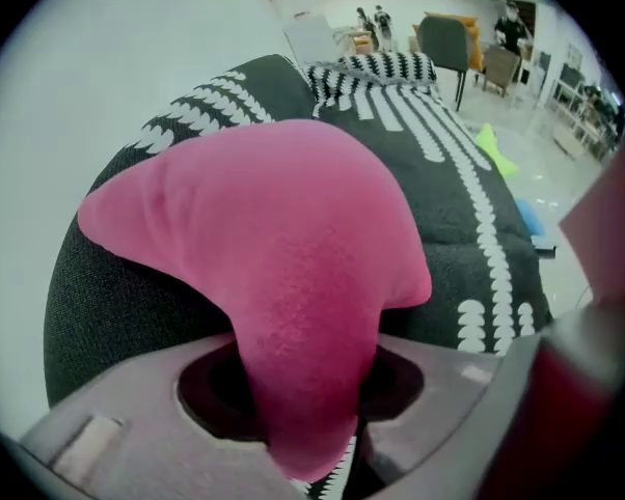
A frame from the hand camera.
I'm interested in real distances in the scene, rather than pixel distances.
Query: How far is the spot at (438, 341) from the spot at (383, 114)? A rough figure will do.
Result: From the spot at (438, 341) to the spot at (383, 114) it is 0.59 m.
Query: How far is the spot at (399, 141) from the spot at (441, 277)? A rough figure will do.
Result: From the spot at (399, 141) to the spot at (441, 277) it is 0.33 m.
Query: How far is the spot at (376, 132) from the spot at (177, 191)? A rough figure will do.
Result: From the spot at (376, 132) to the spot at (177, 191) it is 0.47 m.
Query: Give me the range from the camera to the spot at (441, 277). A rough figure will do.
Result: The estimated depth of the spot at (441, 277) from the camera is 0.19 m.
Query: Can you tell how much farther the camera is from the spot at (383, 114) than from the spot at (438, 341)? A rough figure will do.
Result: Compared with the spot at (438, 341), the spot at (383, 114) is farther from the lens by 0.22 m.
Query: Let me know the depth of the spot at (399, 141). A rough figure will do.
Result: The camera sees the spot at (399, 141) at a depth of 0.31 m.
